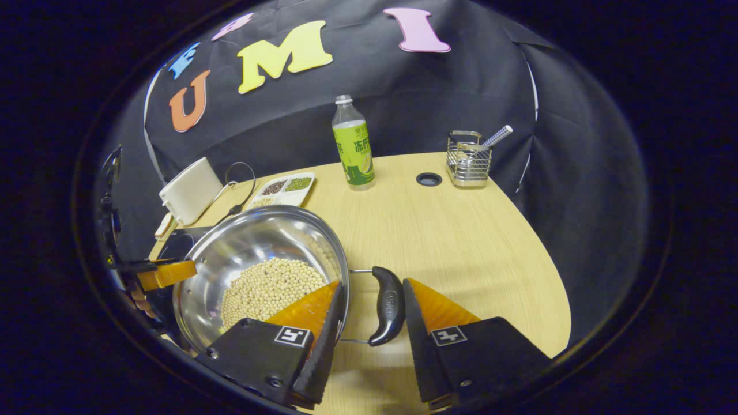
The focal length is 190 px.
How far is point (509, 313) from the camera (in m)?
0.132
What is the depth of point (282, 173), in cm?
52.0
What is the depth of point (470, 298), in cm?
16.5
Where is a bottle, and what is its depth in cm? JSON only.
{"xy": [349, 121], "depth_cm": 28.6}
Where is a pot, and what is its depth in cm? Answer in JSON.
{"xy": [278, 231], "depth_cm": 22.9}
